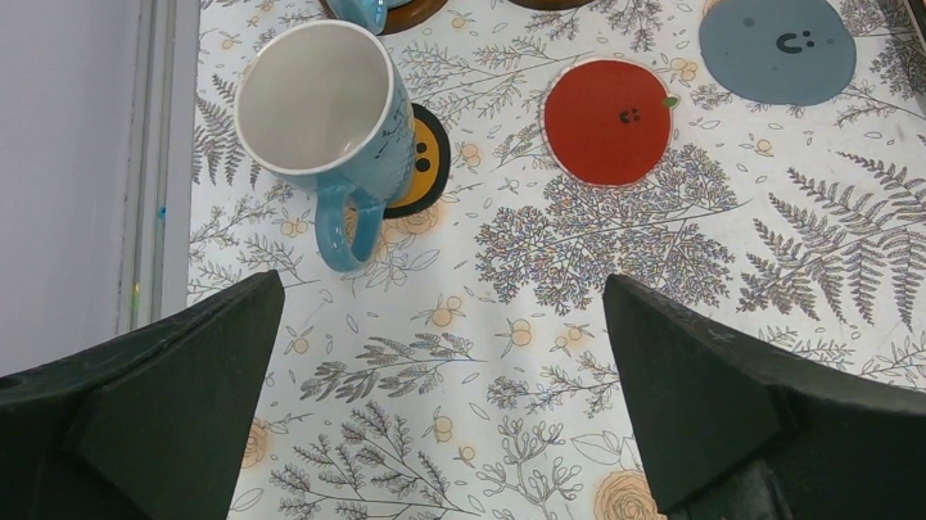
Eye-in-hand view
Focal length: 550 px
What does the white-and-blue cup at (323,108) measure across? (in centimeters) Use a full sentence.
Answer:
Edge to edge, the white-and-blue cup at (323,108) spans 7.0 centimeters.
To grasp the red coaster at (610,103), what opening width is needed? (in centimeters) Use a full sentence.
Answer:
The red coaster at (610,103) measures 7.7 centimeters across.
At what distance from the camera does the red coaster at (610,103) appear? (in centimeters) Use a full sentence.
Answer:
In this image, the depth of the red coaster at (610,103) is roughly 34.7 centimeters.
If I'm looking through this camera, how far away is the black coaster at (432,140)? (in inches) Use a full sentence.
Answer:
The black coaster at (432,140) appears at a camera distance of 14.2 inches.
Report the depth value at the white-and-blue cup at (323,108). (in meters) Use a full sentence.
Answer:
The white-and-blue cup at (323,108) appears at a camera distance of 0.322 meters.
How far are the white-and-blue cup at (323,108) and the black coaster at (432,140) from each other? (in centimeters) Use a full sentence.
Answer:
The distance from the white-and-blue cup at (323,108) to the black coaster at (432,140) is 7.5 centimeters.
